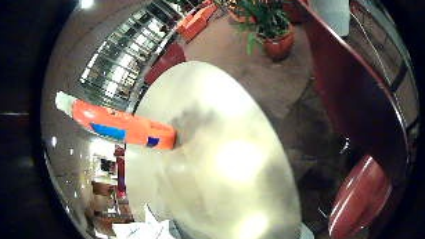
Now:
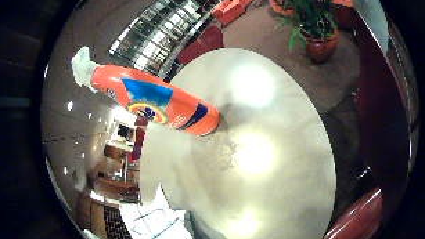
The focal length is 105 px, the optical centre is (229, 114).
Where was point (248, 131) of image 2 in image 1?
[201, 130]
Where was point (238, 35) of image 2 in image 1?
[202, 48]
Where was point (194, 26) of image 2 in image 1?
[160, 45]
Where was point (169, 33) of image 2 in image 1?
[136, 55]
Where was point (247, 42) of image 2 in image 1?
[210, 53]
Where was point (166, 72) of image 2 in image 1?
[138, 96]
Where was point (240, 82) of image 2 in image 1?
[192, 91]
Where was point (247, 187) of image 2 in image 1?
[209, 180]
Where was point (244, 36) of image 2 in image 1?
[207, 49]
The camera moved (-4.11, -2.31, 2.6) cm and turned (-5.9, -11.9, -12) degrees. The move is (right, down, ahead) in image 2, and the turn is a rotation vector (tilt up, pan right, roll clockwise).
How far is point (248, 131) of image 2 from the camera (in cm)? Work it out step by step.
In image 1: (201, 130)
Lens distortion: small
Corrected for the turn = (201, 130) rotated by (5.9, 11.9, 12) degrees = (222, 115)
Disparity in x = 222 - 248 = -26 px
Pixels from centre = 222 - 229 = -7 px
Depth = (focal length · move right - pixels from centre · move ahead) / disparity = (105 · (-4.11) - (-7) · 2.6) / (-26) = (-431.55 - (-18.2)) / (-26) = -413.35 / (-26) = 15.9 cm
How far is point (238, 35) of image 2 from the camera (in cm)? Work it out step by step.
In image 1: (202, 48)
Lens distortion: too large to triangulate
Depth by eye ≈ 197.5 cm
